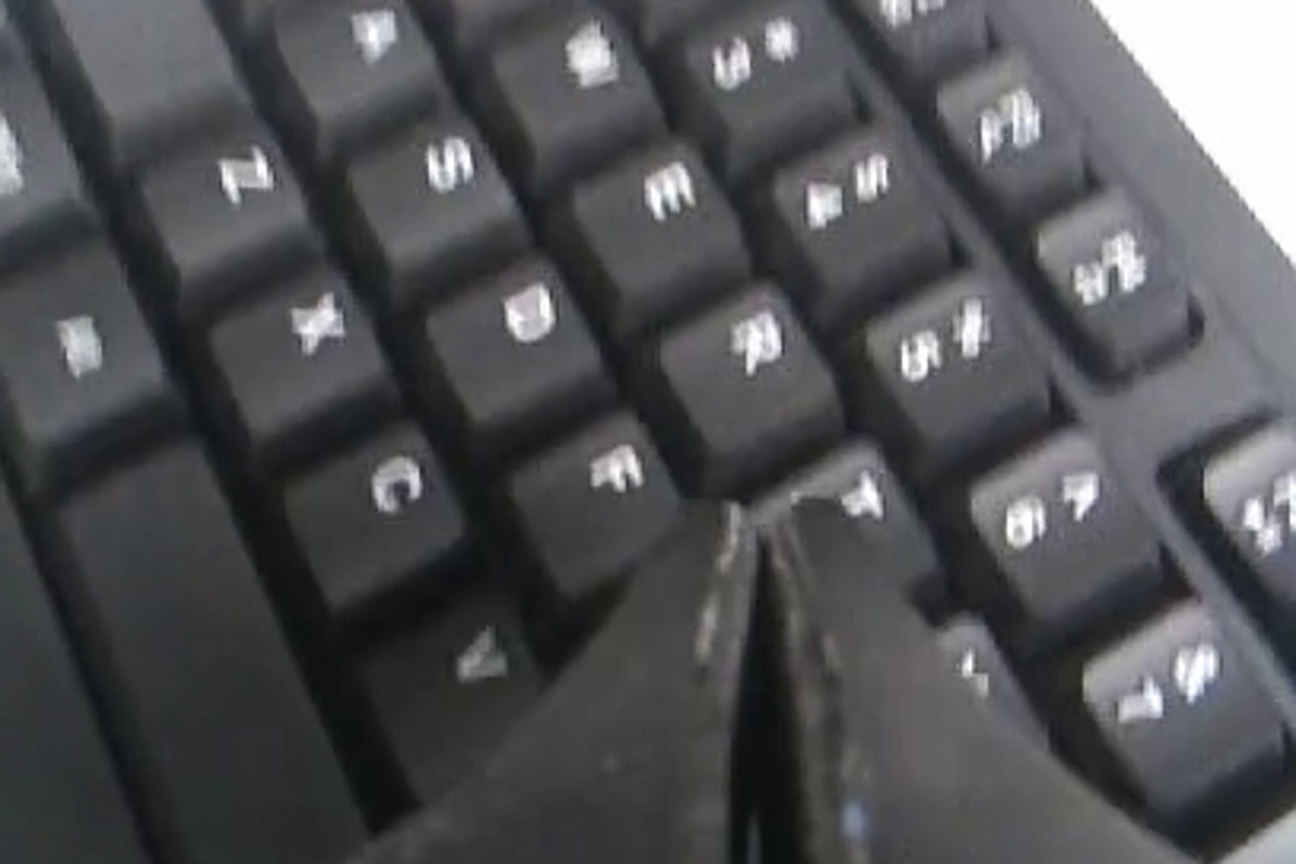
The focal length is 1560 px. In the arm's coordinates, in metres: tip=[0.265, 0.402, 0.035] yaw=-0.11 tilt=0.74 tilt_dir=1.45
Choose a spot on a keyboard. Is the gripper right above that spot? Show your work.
Keyboard: pixel (525, 115)
Where the gripper would land: (747, 728)
Error right in the picture: about -0.024 m
Error up in the picture: about 0.063 m
Picture right, in the arm's axes = (cos(yaw), sin(yaw)) = (cos(-0.11), sin(-0.11)) = (0.994, -0.110)
Picture up, in the arm's axes = (-sin(yaw), cos(yaw)) = (0.110, 0.994)
Move = error right * picture right + error up * picture up = -0.024 * (0.994, -0.110) + 0.063 * (0.110, 0.994) = (-0.017, 0.065) m
New position = tip + move = (0.265, 0.402) + (-0.017, 0.065) = (0.248, 0.467) m
Length of the move = sqrt((-0.017)^2 + 0.065^2) = 0.067 m
Lined up (within 0.02 m)? 0.067 >= 0.02, so no
